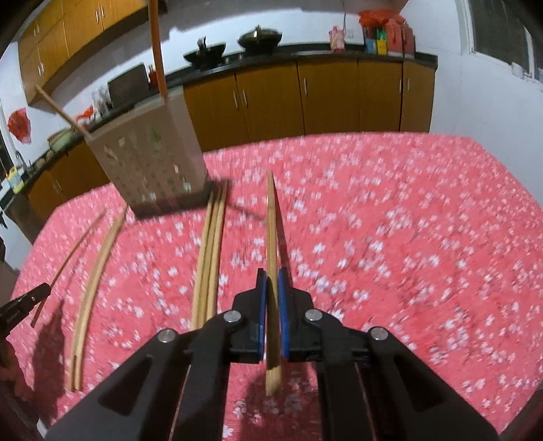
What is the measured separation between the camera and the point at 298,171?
29.0 cm

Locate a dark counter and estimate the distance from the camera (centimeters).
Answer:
[342,54], 98.3 centimeters

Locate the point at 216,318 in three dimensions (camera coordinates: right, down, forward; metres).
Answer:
(-0.022, 0.039, 0.076)

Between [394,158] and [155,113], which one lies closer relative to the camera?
[155,113]

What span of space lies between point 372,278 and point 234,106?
4.296 ft

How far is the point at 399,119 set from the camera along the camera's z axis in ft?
4.266

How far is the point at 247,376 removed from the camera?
120 millimetres

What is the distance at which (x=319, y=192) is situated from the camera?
0.823ft

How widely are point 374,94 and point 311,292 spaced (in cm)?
154.5

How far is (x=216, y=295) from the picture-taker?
172 millimetres

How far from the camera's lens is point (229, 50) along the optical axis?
1.293 m

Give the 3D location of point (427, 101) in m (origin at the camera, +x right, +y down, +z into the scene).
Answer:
(1.271, -0.974, 1.177)

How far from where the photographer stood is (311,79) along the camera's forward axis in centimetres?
110.0

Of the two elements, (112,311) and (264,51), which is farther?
(264,51)

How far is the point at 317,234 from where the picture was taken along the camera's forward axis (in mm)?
205

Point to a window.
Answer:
[505, 34]

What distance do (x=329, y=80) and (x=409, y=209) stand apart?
50.30 inches

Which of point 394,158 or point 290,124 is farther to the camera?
point 290,124

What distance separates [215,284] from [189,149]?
151mm
